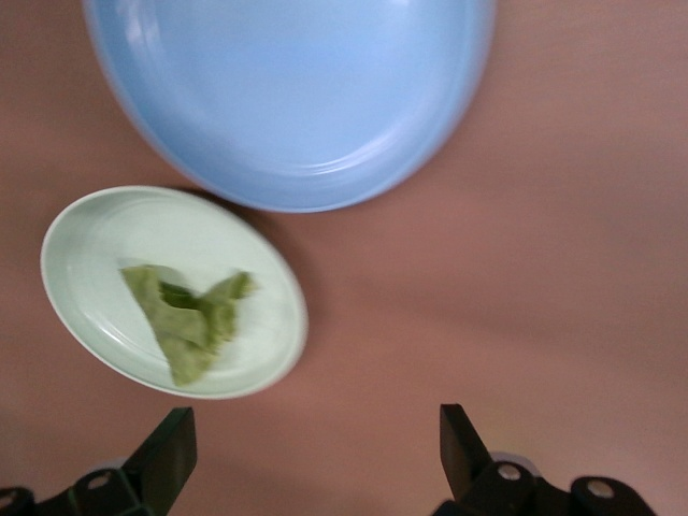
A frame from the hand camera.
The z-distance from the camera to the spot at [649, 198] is 261 millimetres.
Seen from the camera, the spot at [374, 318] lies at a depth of 332 millimetres.
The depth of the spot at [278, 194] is 263 millimetres.
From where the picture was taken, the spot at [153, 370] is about 365 millimetres away.
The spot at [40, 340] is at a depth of 390 millimetres.
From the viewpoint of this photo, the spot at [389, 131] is 238 millimetres away.
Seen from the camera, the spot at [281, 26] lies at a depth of 225 millimetres.
